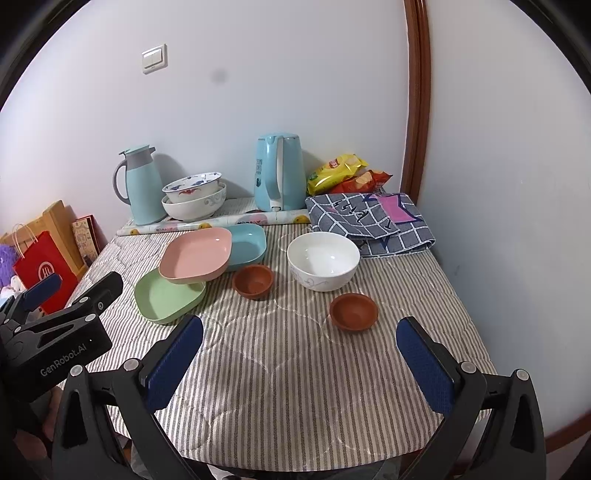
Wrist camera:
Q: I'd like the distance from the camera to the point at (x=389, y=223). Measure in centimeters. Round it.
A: It's 49 cm away.
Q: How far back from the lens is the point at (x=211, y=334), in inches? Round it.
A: About 13 in.
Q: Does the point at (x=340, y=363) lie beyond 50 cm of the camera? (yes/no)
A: no
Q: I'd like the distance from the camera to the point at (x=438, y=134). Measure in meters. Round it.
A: 0.51 m from the camera.
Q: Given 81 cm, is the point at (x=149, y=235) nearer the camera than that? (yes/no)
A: yes
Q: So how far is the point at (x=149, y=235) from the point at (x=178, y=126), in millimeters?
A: Looks like 347 mm.
